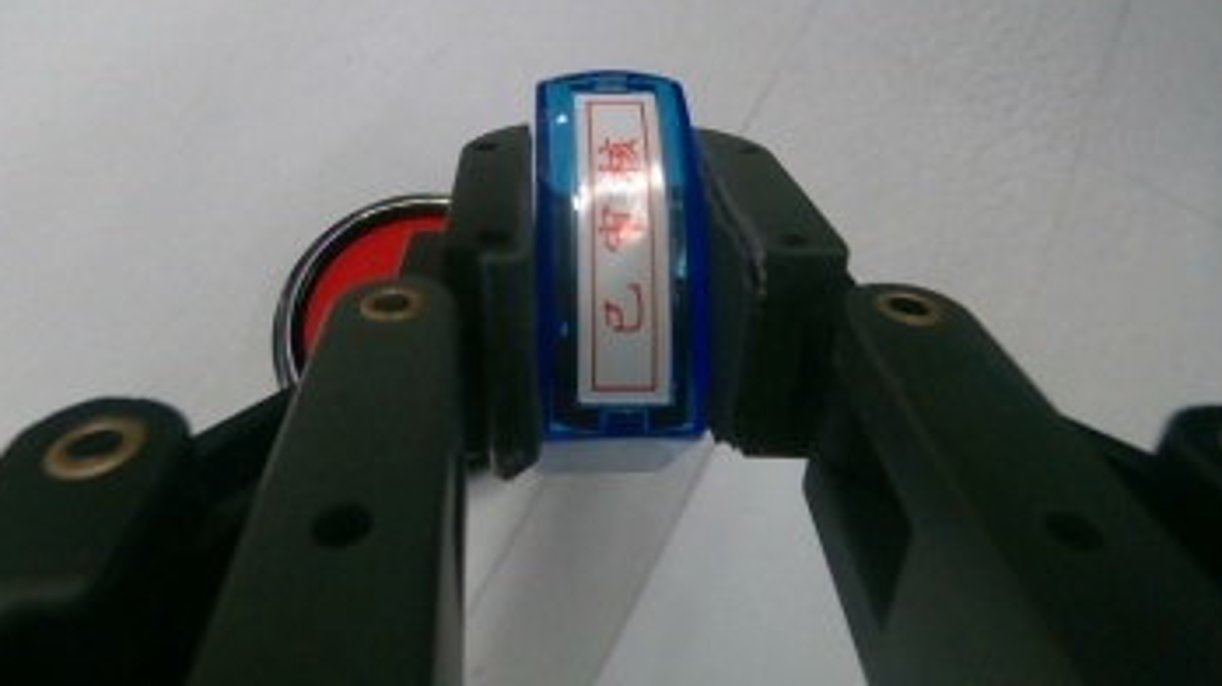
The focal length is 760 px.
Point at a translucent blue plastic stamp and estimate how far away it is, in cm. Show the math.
Location: (621, 222)
Edge pixels: (621, 75), (621, 435)
Span in the image = 435 − 75 = 360 px
Actual span ≈ 5.0 cm
Depth = focal length × actual span ÷ span in the image = 760 × 5.0 ÷ 360 = 10.6 cm
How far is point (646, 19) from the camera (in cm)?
23.2
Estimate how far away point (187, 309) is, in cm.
18.0
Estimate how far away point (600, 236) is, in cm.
9.9
